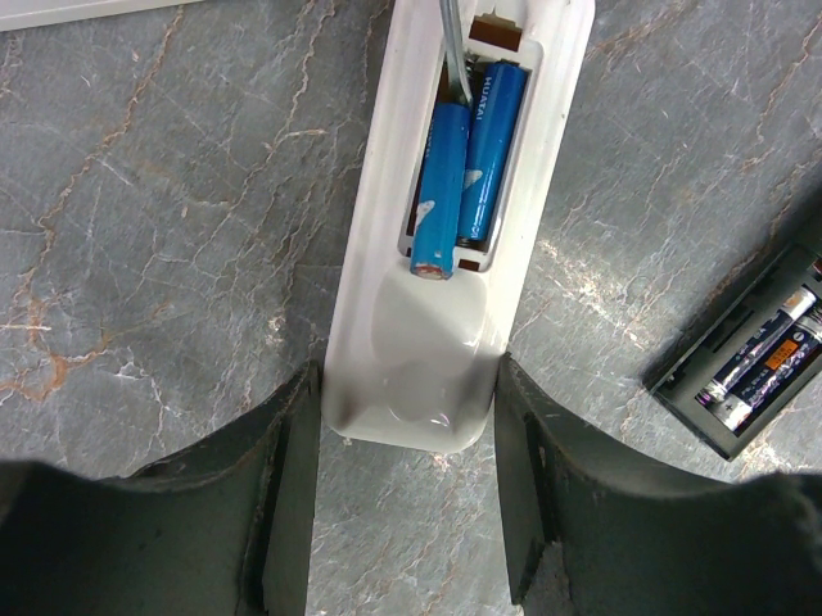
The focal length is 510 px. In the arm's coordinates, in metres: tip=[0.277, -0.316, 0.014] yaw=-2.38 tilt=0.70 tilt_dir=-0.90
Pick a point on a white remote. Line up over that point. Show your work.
White remote: pixel (411, 348)
Spot straight below the gripper: (410, 374)
Offset right in the picture: about 0.000 m
Offset up in the picture: about 0.011 m
Picture right, in the arm's axes = (cos(yaw), sin(yaw)) = (cos(-2.38), sin(-2.38)) = (-0.724, -0.690)
Picture up, in the arm's axes = (-sin(yaw), cos(yaw)) = (0.690, -0.724)
Move = offset right * picture right + offset up * picture up = 0.000 * (-0.724, -0.690) + 0.011 * (0.690, -0.724) = (0.008, -0.008) m
Target = tip + move = (0.277, -0.316) + (0.008, -0.008) = (0.285, -0.324) m
Length of the move = sqrt(0.008^2 + (-0.008)^2) = 0.011 m
Lined up to begin with (within 0.02 m)? 0.011 < 0.02, so yes
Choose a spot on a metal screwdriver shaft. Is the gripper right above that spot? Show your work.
Metal screwdriver shaft: pixel (452, 44)
Spot straight below the gripper: (410, 374)
Offset right in the picture: about 0.009 m
Offset up in the picture: about 0.084 m
Picture right, in the arm's axes = (cos(yaw), sin(yaw)) = (cos(-2.38), sin(-2.38)) = (-0.724, -0.690)
Picture up, in the arm's axes = (-sin(yaw), cos(yaw)) = (0.690, -0.724)
Move = offset right * picture right + offset up * picture up = 0.009 * (-0.724, -0.690) + 0.084 * (0.690, -0.724) = (0.051, -0.067) m
Target = tip + move = (0.277, -0.316) + (0.051, -0.067) = (0.328, -0.383) m
Length of the move = sqrt(0.051^2 + (-0.067)^2) = 0.084 m
Lined up (within 0.02 m)? 0.084 >= 0.02, so no
